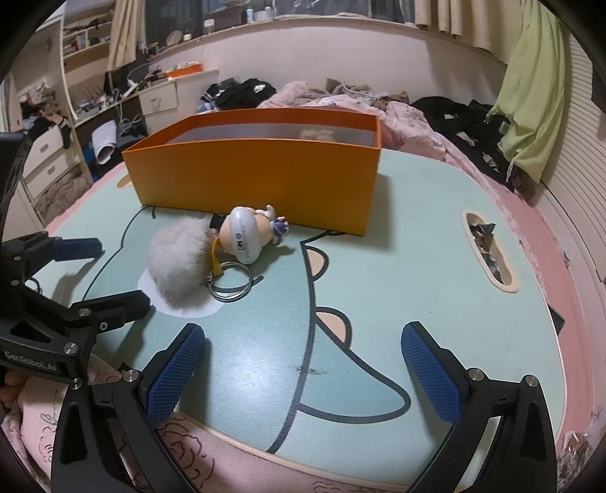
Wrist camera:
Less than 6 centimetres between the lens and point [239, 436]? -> No.
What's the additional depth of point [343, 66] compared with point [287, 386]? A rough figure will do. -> Approximately 86 centimetres.
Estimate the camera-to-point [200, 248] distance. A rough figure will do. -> Approximately 12 centimetres.
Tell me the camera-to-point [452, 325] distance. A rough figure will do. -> Approximately 12 centimetres.
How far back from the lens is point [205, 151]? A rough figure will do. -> Approximately 15 centimetres.
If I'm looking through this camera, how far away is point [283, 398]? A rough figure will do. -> Approximately 9 centimetres.
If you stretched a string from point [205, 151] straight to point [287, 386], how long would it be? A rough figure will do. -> Approximately 16 centimetres.
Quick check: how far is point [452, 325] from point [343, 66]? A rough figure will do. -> Approximately 139 centimetres.
